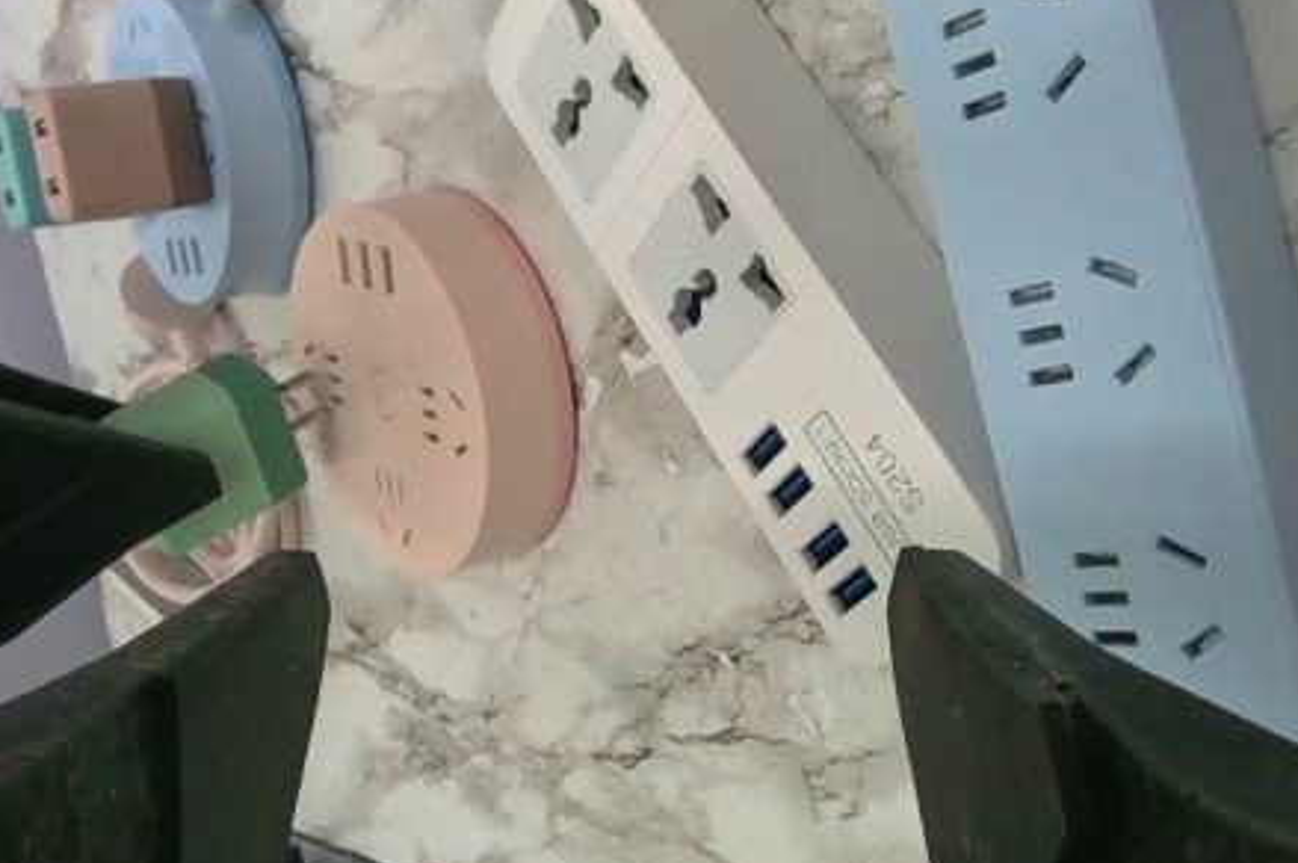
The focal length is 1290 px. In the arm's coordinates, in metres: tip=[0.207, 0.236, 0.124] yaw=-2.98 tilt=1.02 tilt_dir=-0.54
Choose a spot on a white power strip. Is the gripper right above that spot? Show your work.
White power strip: pixel (767, 255)
Going straight down, the gripper lands at: (1034, 436)
Offset right in the image ≈ -0.055 m
Offset up in the image ≈ 0.022 m
Image right, in the arm's axes = (cos(yaw), sin(yaw)) = (cos(-2.98), sin(-2.98)) = (-0.987, -0.161)
Image up, in the arm's axes = (-sin(yaw), cos(yaw)) = (0.161, -0.987)
Move = offset right * image right + offset up * image up = -0.055 * (-0.987, -0.161) + 0.022 * (0.161, -0.987) = (0.058, -0.013) m
New position = tip + move = (0.207, 0.236) + (0.058, -0.013) = (0.265, 0.223) m
Distance to move = sqrt(0.058^2 + (-0.013)^2) = 0.059 m
Lined up (within 0.02 m)? 0.059 >= 0.02, so no
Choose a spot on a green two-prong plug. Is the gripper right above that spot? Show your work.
Green two-prong plug: pixel (211, 412)
Going straight down, the gripper lands at: (1034, 436)
Offset right in the image ≈ -0.228 m
Offset up in the image ≈ -0.038 m
Image right, in the arm's axes = (cos(yaw), sin(yaw)) = (cos(-2.98), sin(-2.98)) = (-0.987, -0.161)
Image up, in the arm's axes = (-sin(yaw), cos(yaw)) = (0.161, -0.987)
Move = offset right * image right + offset up * image up = -0.228 * (-0.987, -0.161) + (-0.038) * (0.161, -0.987) = (0.219, 0.074) m
New position = tip + move = (0.207, 0.236) + (0.219, 0.074) = (0.426, 0.310) m
Distance to move = sqrt(0.219^2 + 0.074^2) = 0.231 m
Lined up (within 0.02 m)? 0.231 >= 0.02, so no
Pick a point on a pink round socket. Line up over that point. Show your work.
Pink round socket: pixel (444, 432)
Going straight down, the gripper lands at: (1034, 436)
Offset right in the image ≈ -0.175 m
Offset up in the image ≈ -0.039 m
Image right, in the arm's axes = (cos(yaw), sin(yaw)) = (cos(-2.98), sin(-2.98)) = (-0.987, -0.161)
Image up, in the arm's axes = (-sin(yaw), cos(yaw)) = (0.161, -0.987)
Move = offset right * image right + offset up * image up = -0.175 * (-0.987, -0.161) + (-0.039) * (0.161, -0.987) = (0.166, 0.067) m
New position = tip + move = (0.207, 0.236) + (0.166, 0.067) = (0.373, 0.303) m
Distance to move = sqrt(0.166^2 + 0.067^2) = 0.179 m
Lined up before moving (within 0.02 m)? 0.179 >= 0.02, so no
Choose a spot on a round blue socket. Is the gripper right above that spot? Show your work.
Round blue socket: pixel (220, 246)
Going straight down, the gripper lands at: (1034, 436)
Offset right in the image ≈ -0.307 m
Offset up in the image ≈ -0.006 m, after correcting for the viewing angle (in raw pixels, the point is above the landing spot)
Image right, in the arm's axes = (cos(yaw), sin(yaw)) = (cos(-2.98), sin(-2.98)) = (-0.987, -0.161)
Image up, in the arm's axes = (-sin(yaw), cos(yaw)) = (0.161, -0.987)
Move = offset right * image right + offset up * image up = -0.307 * (-0.987, -0.161) + (-0.006) * (0.161, -0.987) = (0.302, 0.055) m
New position = tip + move = (0.207, 0.236) + (0.302, 0.055) = (0.509, 0.291) m
Distance to move = sqrt(0.302^2 + 0.055^2) = 0.307 m
Lined up (within 0.02 m)? 0.307 >= 0.02, so no
